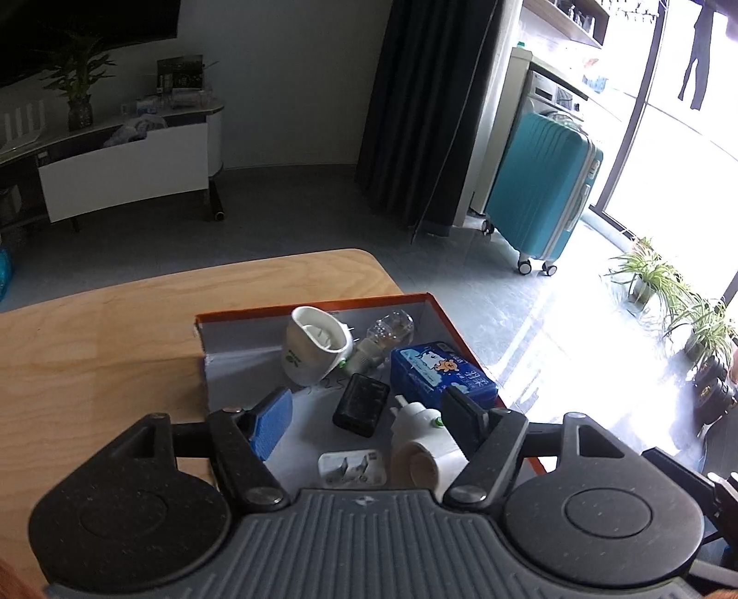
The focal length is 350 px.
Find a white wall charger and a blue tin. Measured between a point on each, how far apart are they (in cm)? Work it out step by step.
White wall charger: pixel (353, 468), depth: about 17.9 cm
Blue tin: pixel (441, 376), depth: about 23.9 cm
Offset in the image plane: about 7.3 cm
Depth offset = 23.9 - 17.9 = 6.0 cm
Distance = sqrt(offset in the image plane^2 + depth offset^2) = sqrt(7.3^2 + 6.0^2) = 9.4 cm
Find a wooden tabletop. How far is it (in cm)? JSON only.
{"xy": [102, 341], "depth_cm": 25.6}
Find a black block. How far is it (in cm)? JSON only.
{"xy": [361, 404], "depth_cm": 24.3}
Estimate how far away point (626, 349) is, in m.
1.009
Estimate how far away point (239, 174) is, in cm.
132.8
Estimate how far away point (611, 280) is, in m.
1.411
